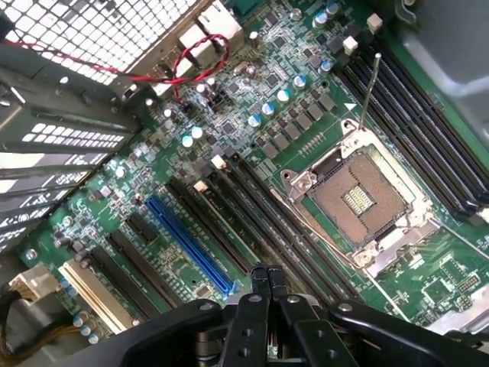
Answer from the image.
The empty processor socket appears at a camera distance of 217 millimetres.
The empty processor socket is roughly 49 millimetres across.
